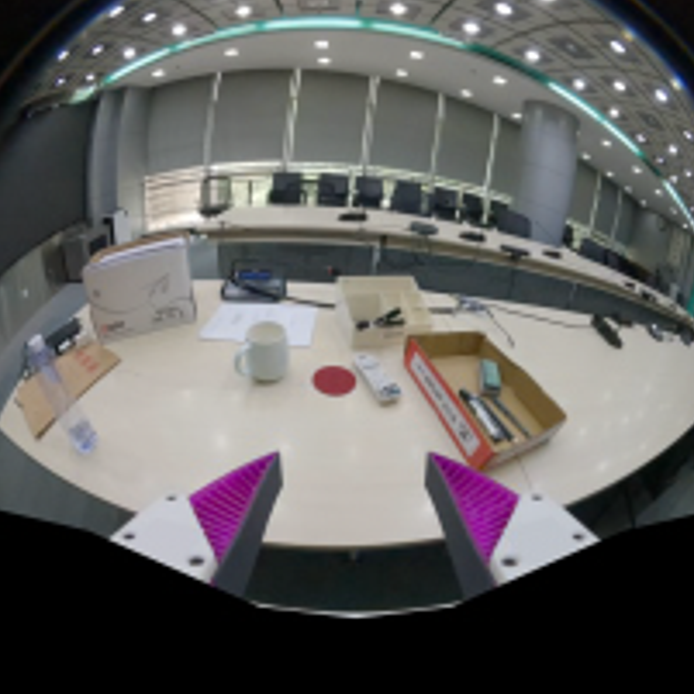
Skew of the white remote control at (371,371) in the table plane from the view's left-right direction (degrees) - 70°
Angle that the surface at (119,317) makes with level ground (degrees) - 89°
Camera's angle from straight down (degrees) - 56°
